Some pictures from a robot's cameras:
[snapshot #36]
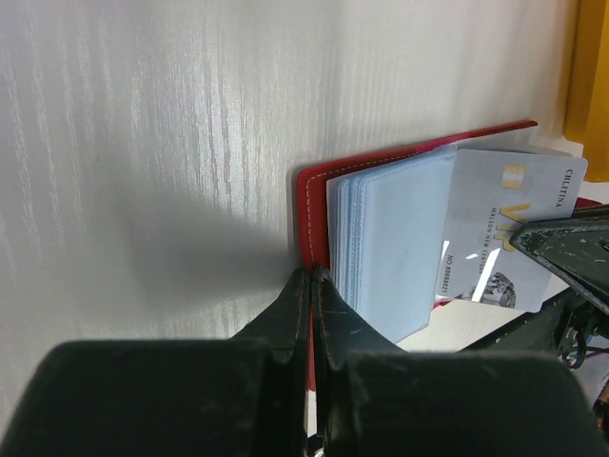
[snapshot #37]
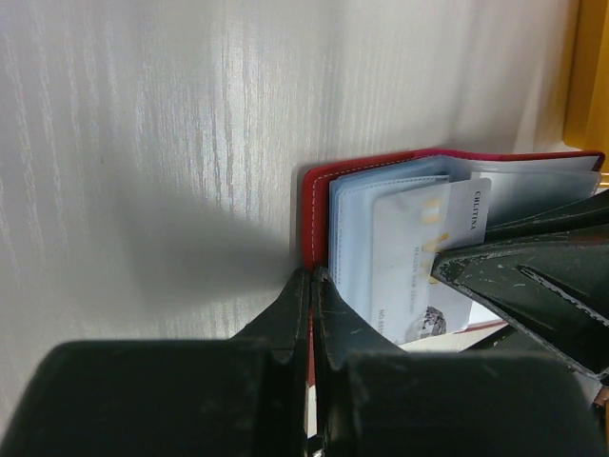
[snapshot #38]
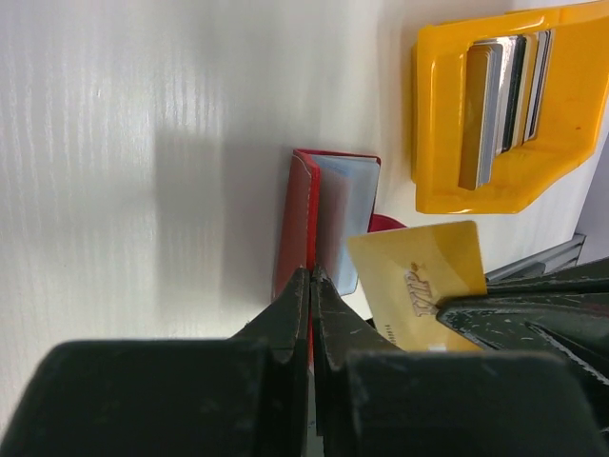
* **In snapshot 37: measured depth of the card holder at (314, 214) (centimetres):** 14
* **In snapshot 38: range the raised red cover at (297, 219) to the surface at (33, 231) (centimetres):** 12
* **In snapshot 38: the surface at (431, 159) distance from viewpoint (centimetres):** 25
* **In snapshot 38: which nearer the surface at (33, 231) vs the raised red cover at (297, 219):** surface at (33, 231)
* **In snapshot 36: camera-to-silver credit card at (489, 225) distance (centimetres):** 18
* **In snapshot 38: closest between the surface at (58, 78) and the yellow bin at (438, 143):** surface at (58, 78)
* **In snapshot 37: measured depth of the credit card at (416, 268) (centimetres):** 16
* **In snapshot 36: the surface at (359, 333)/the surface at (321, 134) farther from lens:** surface at (321, 134)
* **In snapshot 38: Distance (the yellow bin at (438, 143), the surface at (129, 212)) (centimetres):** 19
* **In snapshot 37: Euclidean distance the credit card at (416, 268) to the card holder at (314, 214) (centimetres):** 6
